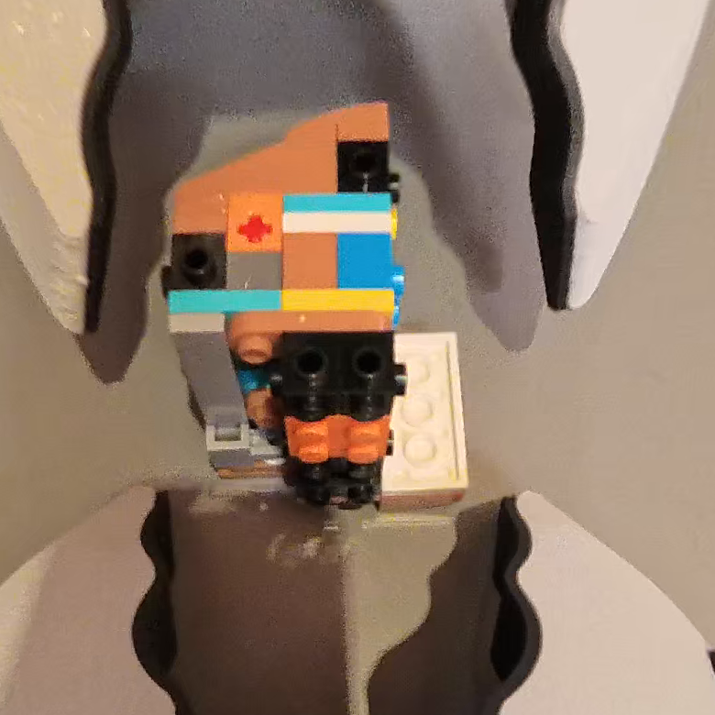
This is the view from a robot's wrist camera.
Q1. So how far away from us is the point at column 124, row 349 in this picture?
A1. 16.1 centimetres

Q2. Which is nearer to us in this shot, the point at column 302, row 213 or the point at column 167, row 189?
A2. the point at column 302, row 213

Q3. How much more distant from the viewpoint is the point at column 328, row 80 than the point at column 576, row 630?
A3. 10.4 centimetres

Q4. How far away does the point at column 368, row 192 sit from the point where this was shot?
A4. 11.7 centimetres

